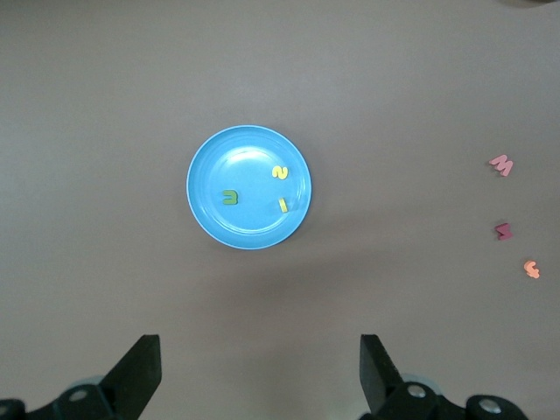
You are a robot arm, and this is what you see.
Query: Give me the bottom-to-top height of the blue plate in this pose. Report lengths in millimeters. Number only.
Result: 20
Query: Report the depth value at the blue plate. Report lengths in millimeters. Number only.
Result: 554
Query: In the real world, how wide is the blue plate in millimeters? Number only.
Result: 197
